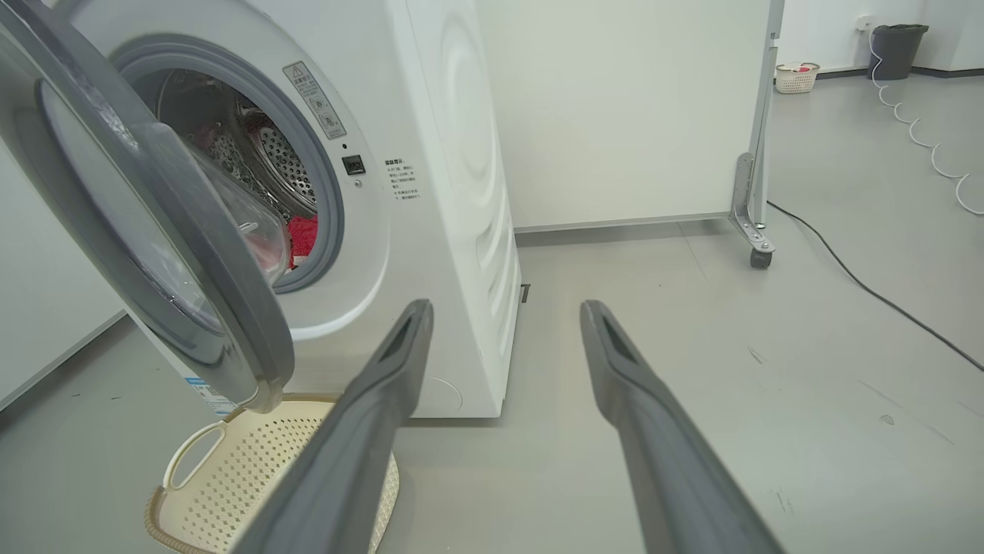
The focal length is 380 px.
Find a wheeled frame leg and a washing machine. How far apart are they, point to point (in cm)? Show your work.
Wheeled frame leg: pixel (763, 247), depth ~ 83.9 cm
Washing machine: pixel (326, 97), depth ~ 37.3 cm
Gap across the image ~ 78.9 cm
Depth gap = 83.9 - 37.3 = 46.6 cm
Straight-line distance = sqrt(gap across the image**2 + depth gap**2) = sqrt(78.9**2 + 46.6**2) = 91.6 cm
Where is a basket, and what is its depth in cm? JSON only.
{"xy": [203, 508], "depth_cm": 51.3}
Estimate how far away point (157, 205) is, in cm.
24.2
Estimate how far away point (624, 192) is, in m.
0.963
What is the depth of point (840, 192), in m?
1.097
